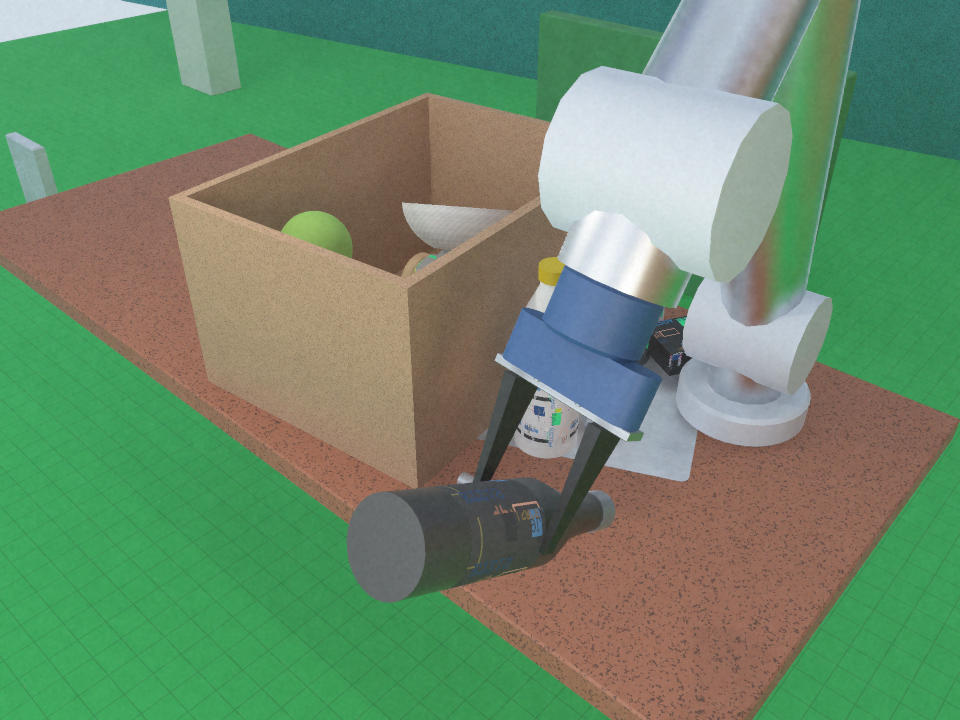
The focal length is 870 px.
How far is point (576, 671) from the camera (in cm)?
65.9
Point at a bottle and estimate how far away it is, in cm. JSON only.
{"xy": [458, 534], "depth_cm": 48.0}
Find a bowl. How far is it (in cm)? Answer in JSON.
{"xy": [449, 223], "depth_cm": 88.0}
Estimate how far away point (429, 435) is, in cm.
80.2
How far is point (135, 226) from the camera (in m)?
1.283
